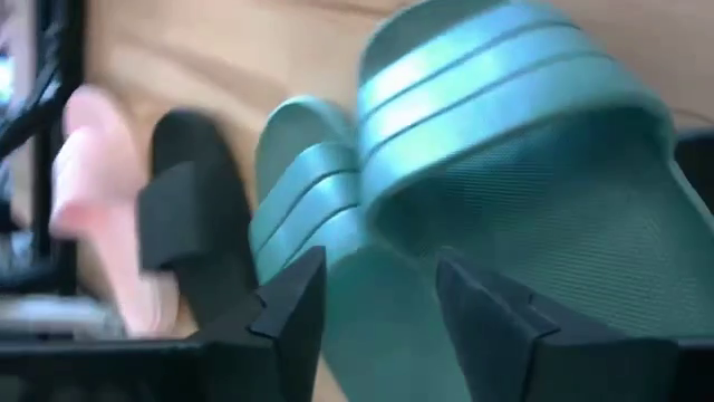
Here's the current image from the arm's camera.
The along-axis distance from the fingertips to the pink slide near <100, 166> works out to 23.2cm.
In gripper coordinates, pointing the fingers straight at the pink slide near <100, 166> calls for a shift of 25.0cm to the left and 3.2cm down.
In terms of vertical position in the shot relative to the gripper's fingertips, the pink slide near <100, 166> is further up.
